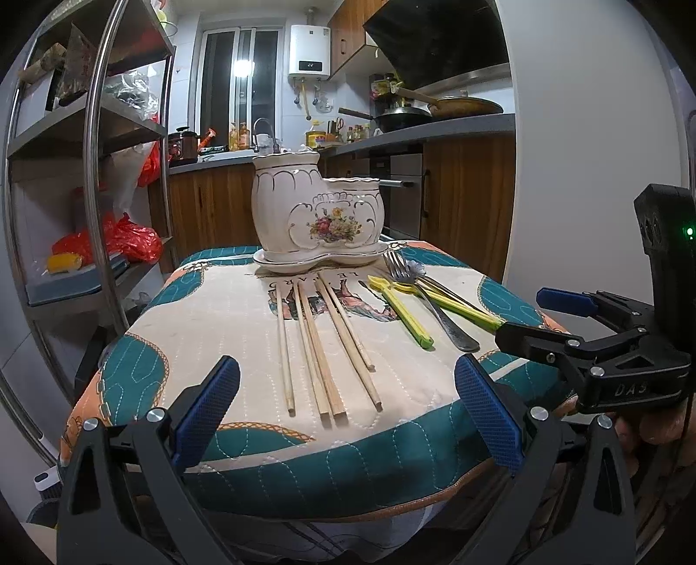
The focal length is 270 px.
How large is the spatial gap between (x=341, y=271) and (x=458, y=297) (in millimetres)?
152

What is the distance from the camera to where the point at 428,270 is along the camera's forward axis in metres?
0.346

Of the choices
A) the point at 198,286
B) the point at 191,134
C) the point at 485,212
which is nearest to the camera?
the point at 198,286

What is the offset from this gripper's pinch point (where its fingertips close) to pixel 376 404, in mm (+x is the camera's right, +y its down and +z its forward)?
(18, 32, 10)

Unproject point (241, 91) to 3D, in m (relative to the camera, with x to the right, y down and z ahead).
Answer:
(-0.907, -1.703, 1.770)

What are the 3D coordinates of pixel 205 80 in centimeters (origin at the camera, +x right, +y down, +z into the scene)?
(-123.1, -181.0, 159.1)

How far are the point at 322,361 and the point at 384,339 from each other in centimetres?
5.4

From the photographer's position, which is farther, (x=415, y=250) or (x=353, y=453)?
(x=415, y=250)

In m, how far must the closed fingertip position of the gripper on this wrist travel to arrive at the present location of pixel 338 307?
0.119

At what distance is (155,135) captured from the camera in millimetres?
641

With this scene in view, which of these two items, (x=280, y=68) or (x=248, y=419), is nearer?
(x=248, y=419)

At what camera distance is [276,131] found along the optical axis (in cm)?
195.4

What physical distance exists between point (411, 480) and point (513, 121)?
1.953 feet

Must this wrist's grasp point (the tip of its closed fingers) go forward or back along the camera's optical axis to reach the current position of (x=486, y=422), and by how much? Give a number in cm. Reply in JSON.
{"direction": "back", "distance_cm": 5.4}

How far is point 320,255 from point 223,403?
0.265 metres

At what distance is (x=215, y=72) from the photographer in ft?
5.233

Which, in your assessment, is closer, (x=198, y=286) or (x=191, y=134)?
(x=198, y=286)

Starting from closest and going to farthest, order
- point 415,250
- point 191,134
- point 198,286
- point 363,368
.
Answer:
1. point 363,368
2. point 198,286
3. point 415,250
4. point 191,134

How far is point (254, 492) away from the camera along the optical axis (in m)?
0.102

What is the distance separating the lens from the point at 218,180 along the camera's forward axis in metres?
1.448

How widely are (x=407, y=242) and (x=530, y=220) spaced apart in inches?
8.73

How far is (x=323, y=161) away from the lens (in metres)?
1.619

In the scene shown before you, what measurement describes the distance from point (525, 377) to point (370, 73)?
2.295 meters

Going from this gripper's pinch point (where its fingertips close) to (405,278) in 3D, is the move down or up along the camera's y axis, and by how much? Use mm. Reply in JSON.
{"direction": "up", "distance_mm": 43}

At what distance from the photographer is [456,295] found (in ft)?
0.887

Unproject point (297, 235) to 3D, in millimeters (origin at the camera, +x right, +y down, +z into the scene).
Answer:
(-55, -58, 305)

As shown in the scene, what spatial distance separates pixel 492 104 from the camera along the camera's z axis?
0.719 m
